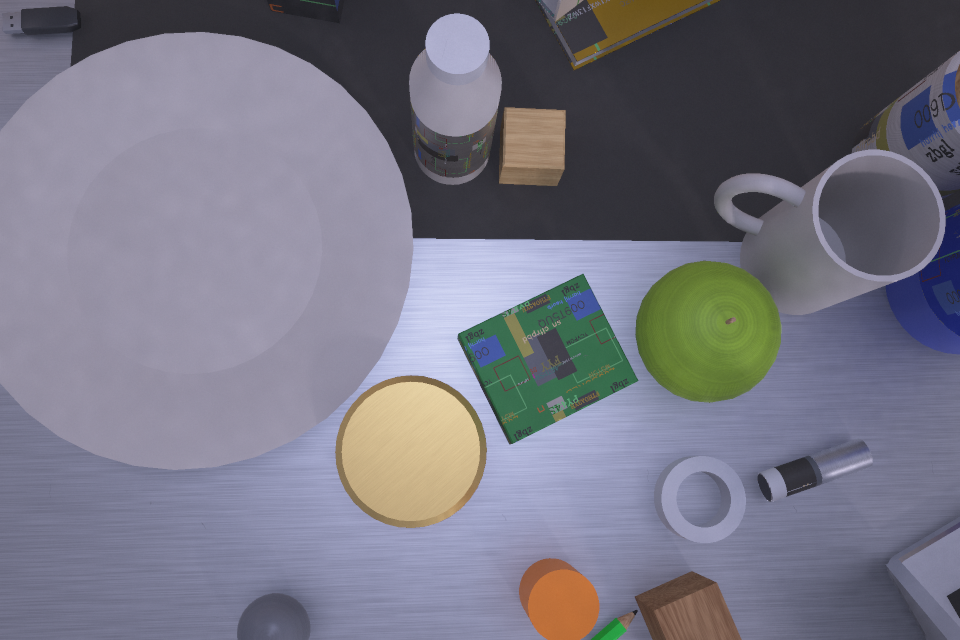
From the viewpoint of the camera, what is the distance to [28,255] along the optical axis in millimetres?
538

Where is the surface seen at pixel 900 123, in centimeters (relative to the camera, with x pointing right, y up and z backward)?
(23.8, 11.1, -51.5)

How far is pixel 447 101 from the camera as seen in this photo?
1.478 feet

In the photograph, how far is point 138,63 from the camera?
552 mm

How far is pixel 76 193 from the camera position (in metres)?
0.549

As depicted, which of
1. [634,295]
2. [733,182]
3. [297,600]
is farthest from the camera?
[634,295]

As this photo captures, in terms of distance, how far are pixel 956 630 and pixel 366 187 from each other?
1.266 ft

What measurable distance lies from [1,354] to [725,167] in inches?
17.66

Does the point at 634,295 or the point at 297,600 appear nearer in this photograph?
the point at 297,600

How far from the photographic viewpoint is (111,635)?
1.703 ft

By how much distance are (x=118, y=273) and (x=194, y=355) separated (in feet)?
0.223

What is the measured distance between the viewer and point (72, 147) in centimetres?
54.8

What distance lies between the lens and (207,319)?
543 millimetres

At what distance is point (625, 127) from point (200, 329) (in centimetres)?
29.1

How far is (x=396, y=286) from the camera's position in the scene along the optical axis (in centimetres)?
53.8

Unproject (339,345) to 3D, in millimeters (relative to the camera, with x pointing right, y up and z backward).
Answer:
(-83, -15, -536)

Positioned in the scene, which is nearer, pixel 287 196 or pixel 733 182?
pixel 733 182
